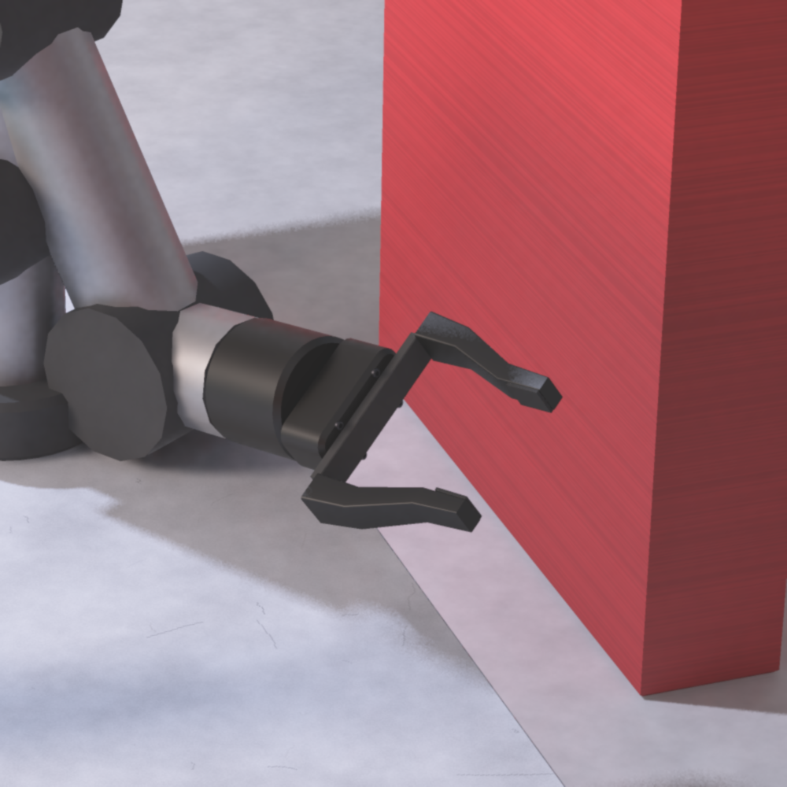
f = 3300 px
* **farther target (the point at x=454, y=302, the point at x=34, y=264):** The point at x=454, y=302
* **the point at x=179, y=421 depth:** 1.7 meters
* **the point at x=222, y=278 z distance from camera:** 1.8 meters
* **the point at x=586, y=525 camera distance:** 2.9 meters
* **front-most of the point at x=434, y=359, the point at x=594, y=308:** The point at x=434, y=359
